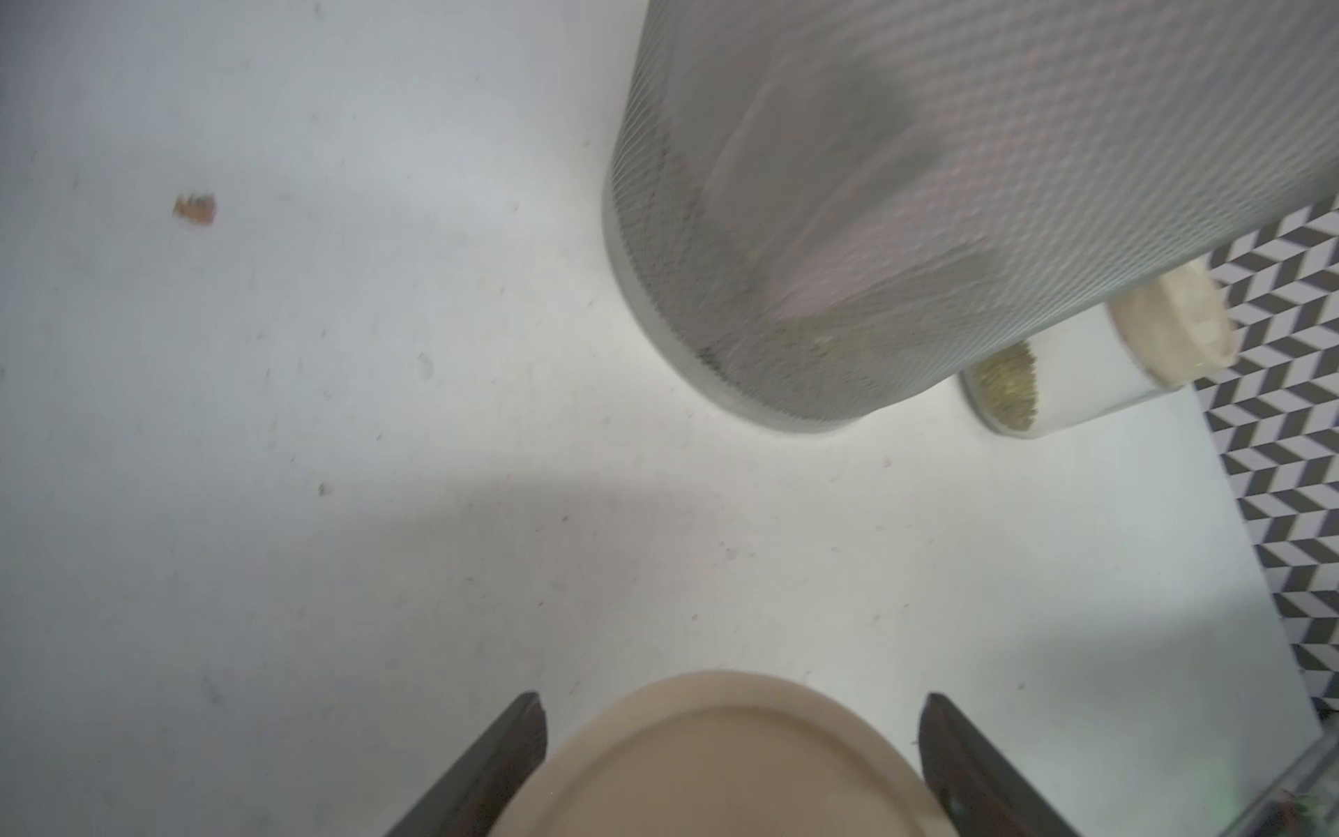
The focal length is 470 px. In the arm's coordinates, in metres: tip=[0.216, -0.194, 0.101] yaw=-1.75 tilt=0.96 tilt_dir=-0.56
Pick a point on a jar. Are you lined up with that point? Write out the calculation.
Jar: at (1155, 338)
Going straight down, the gripper lands at: (583, 680)
Offset right in the image ≈ 0.226 m
Offset up in the image ≈ 0.137 m
Image right, in the arm's axes = (cos(yaw), sin(yaw)) = (cos(-1.75), sin(-1.75)) = (-0.178, -0.984)
Image up, in the arm's axes = (-sin(yaw), cos(yaw)) = (0.984, -0.178)
Move = offset right * image right + offset up * image up = 0.226 * (-0.178, -0.984) + 0.137 * (0.984, -0.178) = (0.095, -0.247) m
New position = tip + move = (0.216, -0.194) + (0.095, -0.247) = (0.311, -0.441) m
Distance to move = sqrt(0.095^2 + (-0.247)^2) = 0.265 m
Lined up (within 0.02 m)? 0.265 >= 0.02, so no
